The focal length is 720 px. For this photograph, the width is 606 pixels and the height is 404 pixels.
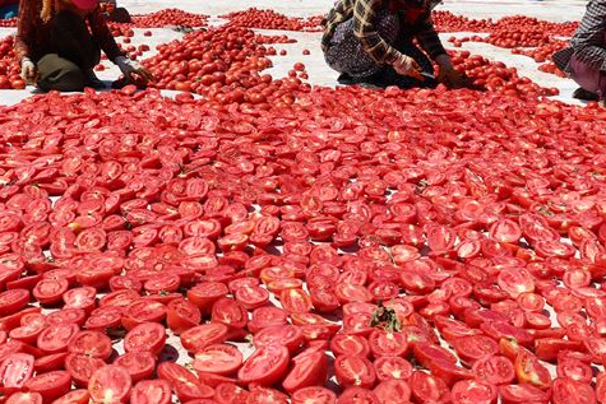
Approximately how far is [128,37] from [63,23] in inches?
192

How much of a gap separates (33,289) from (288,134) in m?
2.60

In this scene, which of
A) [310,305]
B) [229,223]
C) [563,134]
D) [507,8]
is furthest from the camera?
[507,8]

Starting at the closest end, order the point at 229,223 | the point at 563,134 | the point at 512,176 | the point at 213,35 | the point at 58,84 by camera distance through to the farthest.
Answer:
the point at 229,223 → the point at 512,176 → the point at 563,134 → the point at 58,84 → the point at 213,35

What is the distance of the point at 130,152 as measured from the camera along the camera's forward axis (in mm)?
4252

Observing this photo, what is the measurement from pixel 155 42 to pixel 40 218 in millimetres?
9075

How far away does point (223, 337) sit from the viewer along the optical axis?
8.80 feet

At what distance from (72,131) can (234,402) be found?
2885 mm

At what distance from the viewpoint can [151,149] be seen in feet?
14.2

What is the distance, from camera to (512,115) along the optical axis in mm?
6254

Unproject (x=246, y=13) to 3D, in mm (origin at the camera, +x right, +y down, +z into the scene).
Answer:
(-1287, -4304, 16258)

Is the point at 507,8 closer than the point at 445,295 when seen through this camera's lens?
No

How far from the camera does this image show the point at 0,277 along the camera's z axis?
287cm

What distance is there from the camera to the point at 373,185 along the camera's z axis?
4171 mm

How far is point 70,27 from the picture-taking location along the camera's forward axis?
7.09 meters

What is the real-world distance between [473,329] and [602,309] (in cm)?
59

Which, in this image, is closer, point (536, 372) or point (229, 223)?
point (536, 372)

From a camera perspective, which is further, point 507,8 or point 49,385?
point 507,8

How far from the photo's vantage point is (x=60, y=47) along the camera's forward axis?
23.3ft

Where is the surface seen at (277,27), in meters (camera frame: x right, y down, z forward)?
(-0.53, -3.52, 14.44)

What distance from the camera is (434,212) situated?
3881mm

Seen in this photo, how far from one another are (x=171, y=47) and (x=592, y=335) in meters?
8.00

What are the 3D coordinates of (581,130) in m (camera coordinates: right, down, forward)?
(2.12, -0.56, 5.85)
